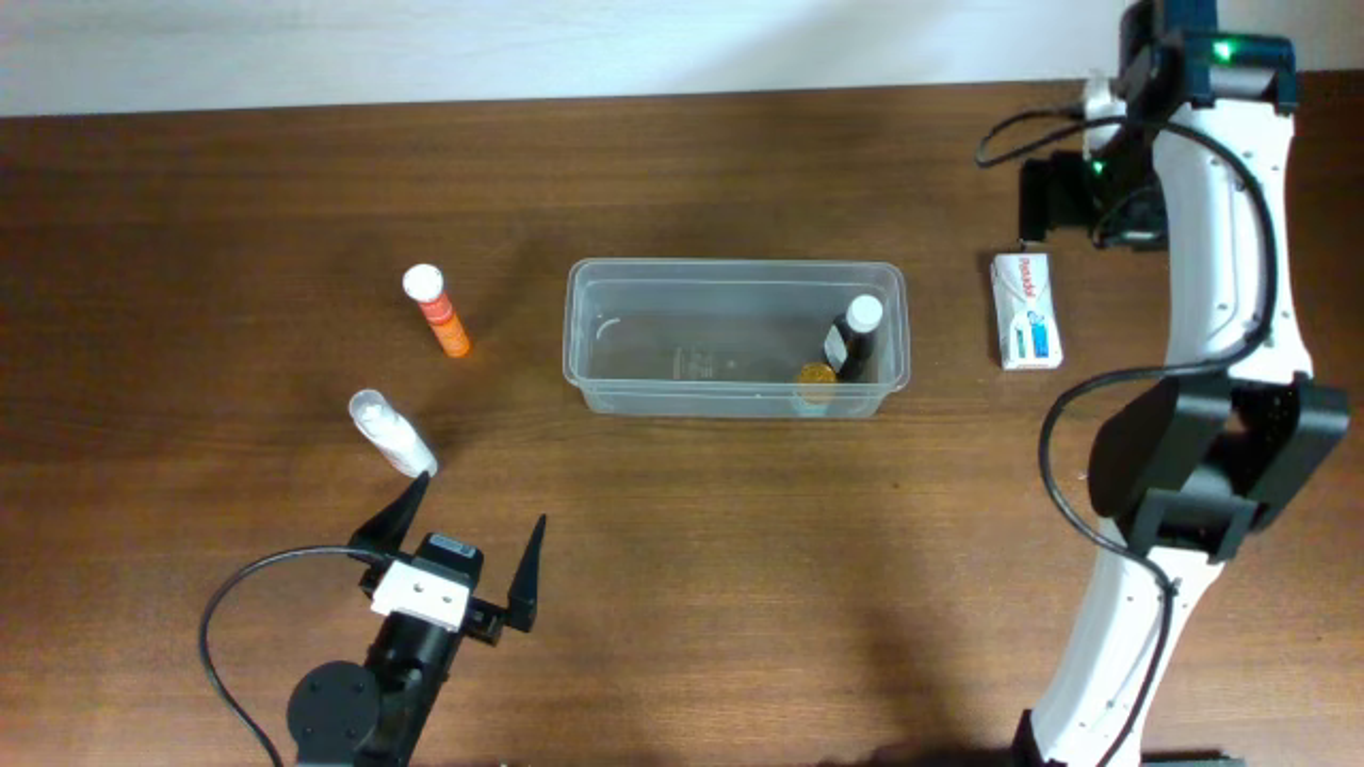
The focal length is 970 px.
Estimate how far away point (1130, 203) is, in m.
0.73
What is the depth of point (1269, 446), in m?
0.57
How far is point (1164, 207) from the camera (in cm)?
76.9
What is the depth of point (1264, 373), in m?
0.53
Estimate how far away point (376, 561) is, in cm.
69.3
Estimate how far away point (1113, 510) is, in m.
0.58
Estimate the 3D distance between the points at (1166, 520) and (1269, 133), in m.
0.24
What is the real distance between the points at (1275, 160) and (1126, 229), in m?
0.19
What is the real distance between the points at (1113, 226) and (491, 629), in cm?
56.5
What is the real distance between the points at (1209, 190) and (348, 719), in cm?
60.1
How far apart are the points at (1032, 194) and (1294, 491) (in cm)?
33.5
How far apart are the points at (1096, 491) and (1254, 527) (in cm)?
8.8
